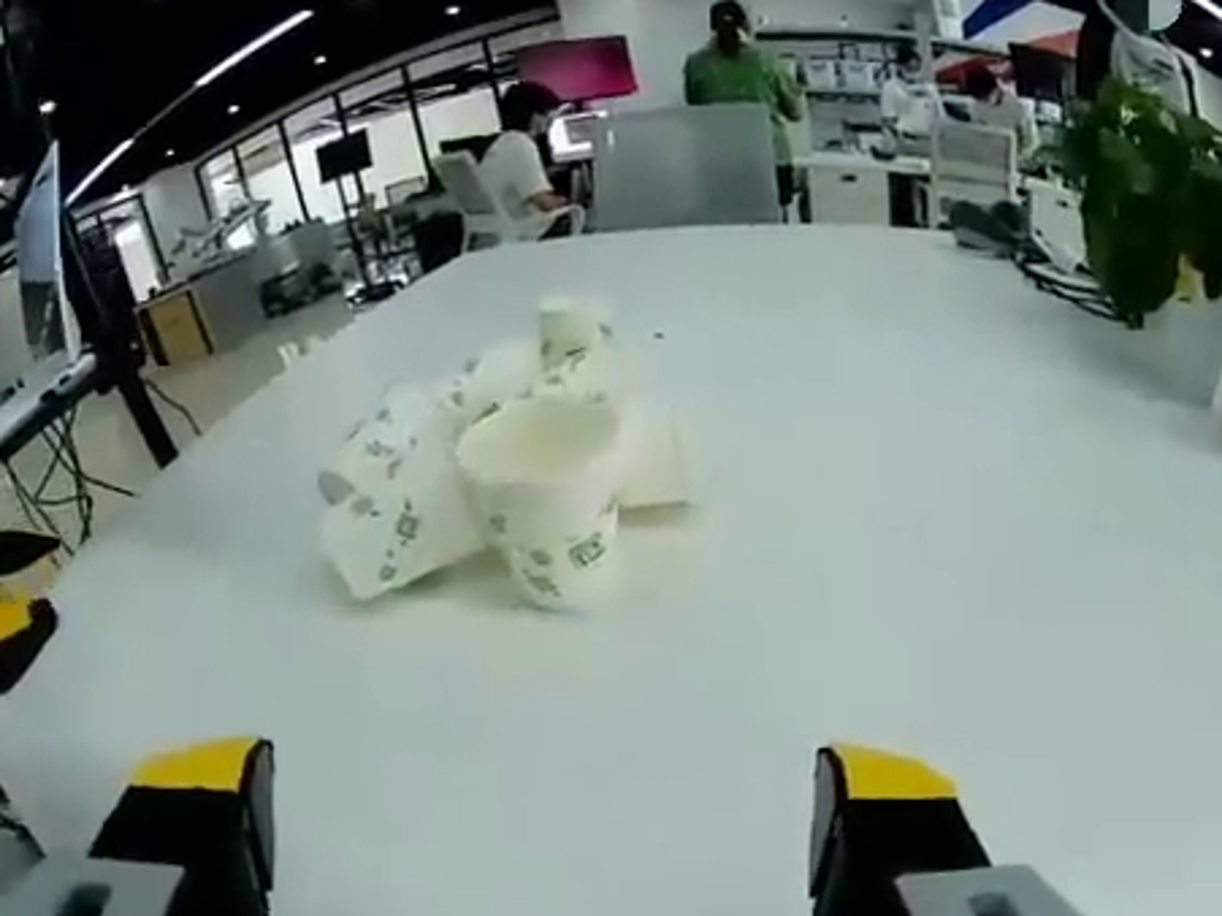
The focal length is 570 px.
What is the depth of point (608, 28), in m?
3.425
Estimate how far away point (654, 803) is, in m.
0.175
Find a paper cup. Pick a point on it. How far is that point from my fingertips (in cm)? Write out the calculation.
Where the fingertips would meet: pixel (587, 705), depth ≈ 12.8 cm
Paper cup: pixel (540, 459), depth ≈ 24.2 cm
Forward = object depth − fingertip depth = 24.2 − 12.8 = 11.4 cm
Right of the fingertips ≈ -1.1 cm
Down from the fingertips ≈ -6.2 cm
Distance = √(forward² + right² + down²) = √(11.4² + (-1.1)² + (-6.2)²) = 13.0 cm
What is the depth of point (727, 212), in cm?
110.4
